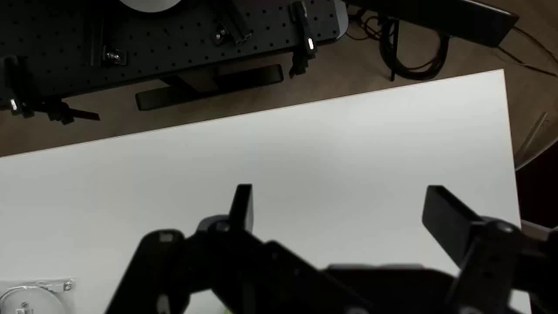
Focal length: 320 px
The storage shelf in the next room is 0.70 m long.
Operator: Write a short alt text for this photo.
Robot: Robot gripper above a white tabletop
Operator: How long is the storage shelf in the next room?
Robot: The storage shelf is 0.70 m long.
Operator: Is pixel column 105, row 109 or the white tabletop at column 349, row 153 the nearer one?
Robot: The white tabletop at column 349, row 153.
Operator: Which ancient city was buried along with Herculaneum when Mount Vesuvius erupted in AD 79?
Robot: Pompeii was buried by the eruption of Mount Vesuvius.
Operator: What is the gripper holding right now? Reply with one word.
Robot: Nothing
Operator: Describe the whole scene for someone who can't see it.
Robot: A dark gripper reaches in from the bottom of the view over a mostly bare white tabletop. Beyond the table's edge is a black board full of small holes with black fixtures attached, and a coil of dark cable lies near it. A brownish floor shows in between, and a round, clear-looking item sits at the lower left.
